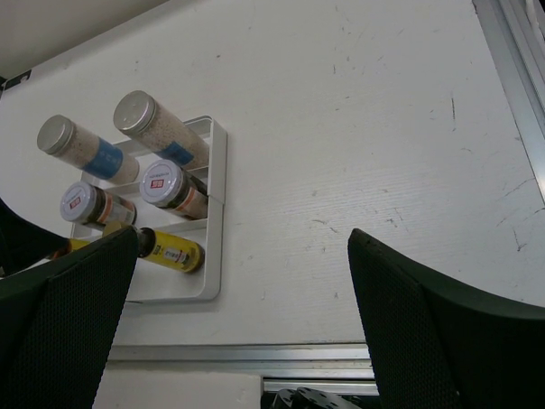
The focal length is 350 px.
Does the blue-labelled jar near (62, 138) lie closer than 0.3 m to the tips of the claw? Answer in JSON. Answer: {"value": false}
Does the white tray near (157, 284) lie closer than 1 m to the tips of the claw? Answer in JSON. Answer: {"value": true}
